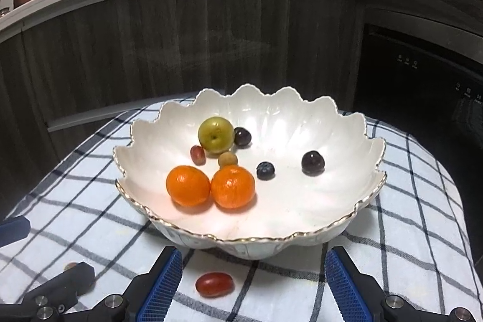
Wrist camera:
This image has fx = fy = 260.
Prompt: What's the overall length of the red cherry tomato near (214,284) (centimeters)?
Response: 3.2

Prompt: Which is nearer to us in this shot, the checked cloth near (409,268) or the white scalloped bowl near (333,209)?
Response: checked cloth

Prompt: Which is farther away in this picture, the red cherry tomato near (214,284) or the blueberry near (265,171)?
Response: blueberry

Prompt: depth of the green fruit near (215,135)
(in centimeters)
Response: 31.6

